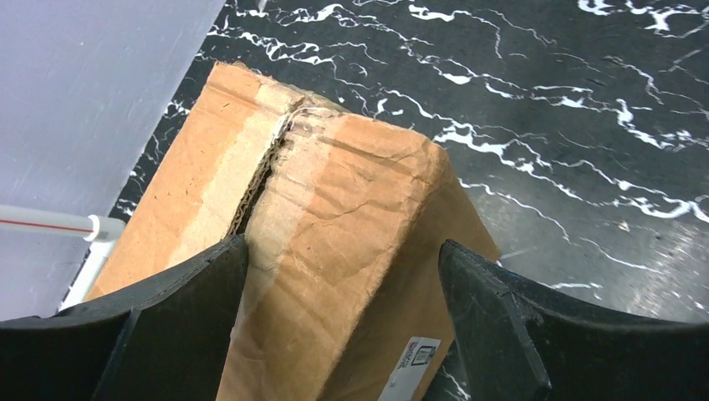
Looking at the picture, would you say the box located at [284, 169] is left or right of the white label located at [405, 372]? left
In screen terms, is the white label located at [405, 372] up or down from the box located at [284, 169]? down
